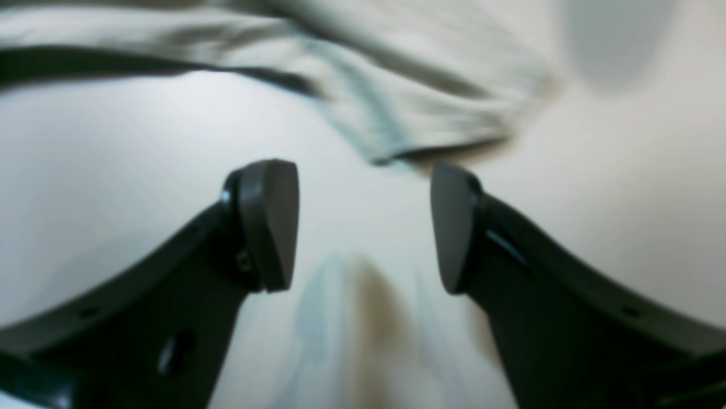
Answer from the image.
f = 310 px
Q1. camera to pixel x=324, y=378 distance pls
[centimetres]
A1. The depth is 15.9 centimetres.

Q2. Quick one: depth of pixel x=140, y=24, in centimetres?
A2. 16.1 centimetres, roughly.

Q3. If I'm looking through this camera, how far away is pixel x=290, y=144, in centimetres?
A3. I'd estimate 16.6 centimetres.

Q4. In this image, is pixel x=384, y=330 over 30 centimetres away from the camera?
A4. No.

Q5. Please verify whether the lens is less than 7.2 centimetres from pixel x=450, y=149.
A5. No.

